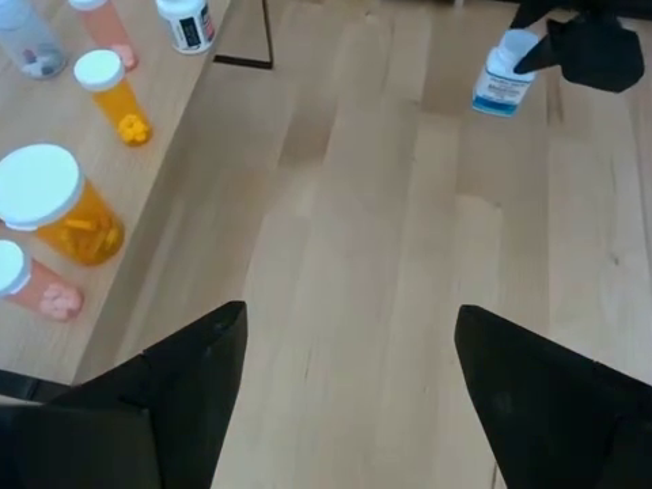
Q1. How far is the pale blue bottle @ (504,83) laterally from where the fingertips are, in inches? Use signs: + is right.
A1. 7.1

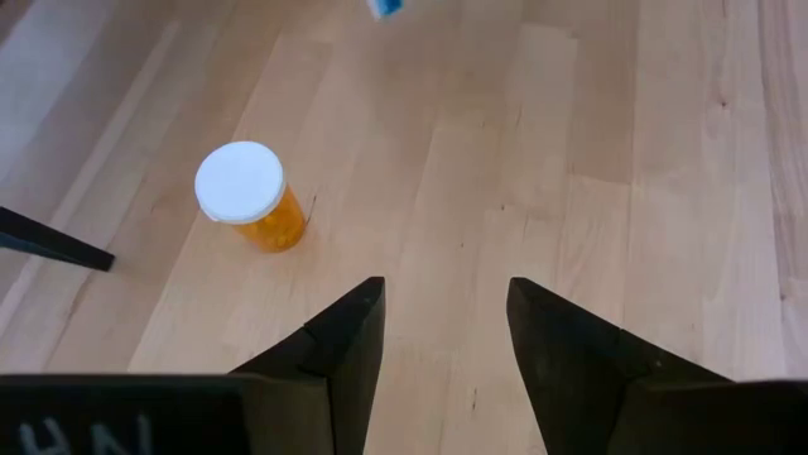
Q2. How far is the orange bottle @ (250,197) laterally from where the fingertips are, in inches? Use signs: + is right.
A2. -3.6

